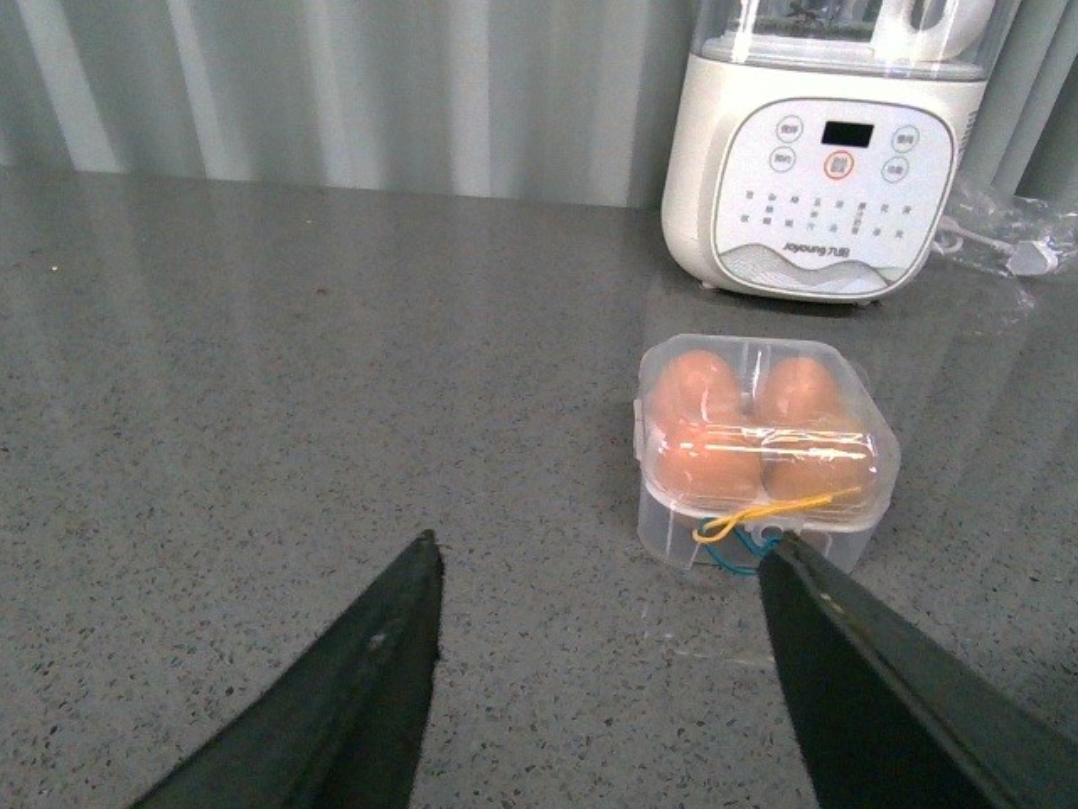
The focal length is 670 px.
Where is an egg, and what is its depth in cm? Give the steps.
Position in the image: (799, 391)
Edges: (757, 391), (839, 391)
Size in pixels = 839 − 757 = 82 px
True size ≈ 3.6 cm
Depth = focal length × true size ÷ size in pixels = 670 × 3.6 ÷ 82 = 29.4 cm
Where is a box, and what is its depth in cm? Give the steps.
Position in the image: (762, 439)
Edges: (636, 449), (898, 464)
Size in pixels = √((898 − 636)² + (464 − 449)²) = 262 px
True size ≈ 10.4 cm
Depth = focal length × true size ÷ size in pixels = 670 × 10.4 ÷ 262 = 26.6 cm
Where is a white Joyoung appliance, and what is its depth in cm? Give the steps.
Position in the image: (826, 118)
Edges: (681, 109), (959, 161)
Size in pixels = √((959 − 681)² + (161 − 109)²) = 283 px
True size ≈ 19.7 cm
Depth = focal length × true size ÷ size in pixels = 670 × 19.7 ÷ 283 = 46.6 cm
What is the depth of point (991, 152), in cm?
71.7
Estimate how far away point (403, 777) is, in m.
0.083
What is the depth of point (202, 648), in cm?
24.3
